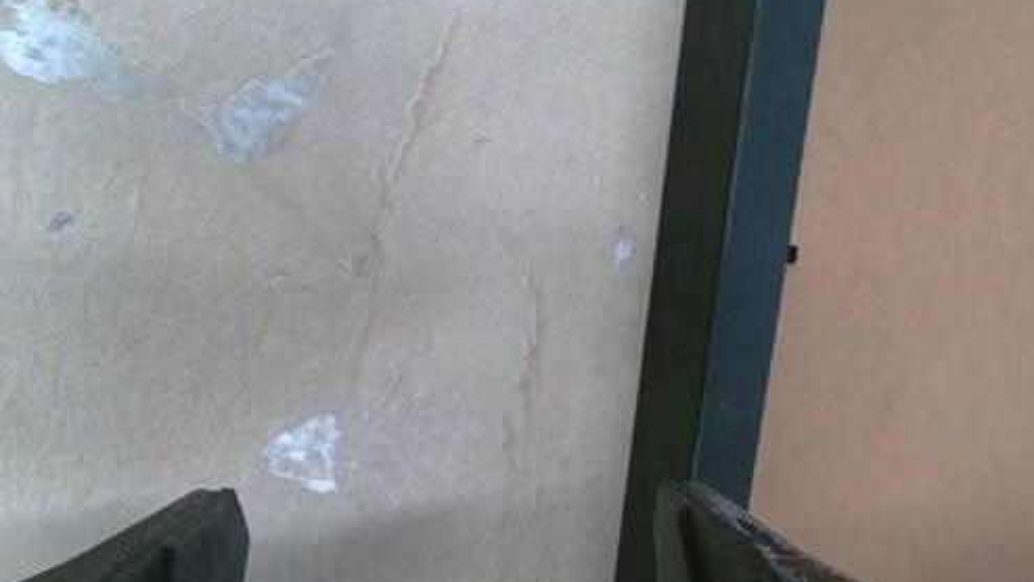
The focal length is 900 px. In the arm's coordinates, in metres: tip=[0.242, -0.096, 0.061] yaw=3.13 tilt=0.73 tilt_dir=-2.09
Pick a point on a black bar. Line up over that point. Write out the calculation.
Black bar: pixel (771, 30)
Going straight down, the gripper lands at: (367, 421)
Gap right in the image ≈ 0.079 m
Gap up in the image ≈ 0.082 m
Image right, in the arm's axes = (cos(yaw), sin(yaw)) = (cos(3.13), sin(3.13)) = (-1.000, 0.012)
Image up, in the arm's axes = (-sin(yaw), cos(yaw)) = (-0.012, -1.000)
Move = gap right × image right + gap up × image up = 0.079 × (-1.000, 0.012) + 0.082 × (-0.012, -1.000) = (-0.080, -0.081) m
Goal = tip + move = (0.242, -0.096) + (-0.080, -0.081) = (0.162, -0.177) m
Length of the move = √((-0.080)² + (-0.081)²) = 0.114 m
Lined up already (within 0.02 m)? 0.114 ≥ 0.02, so no
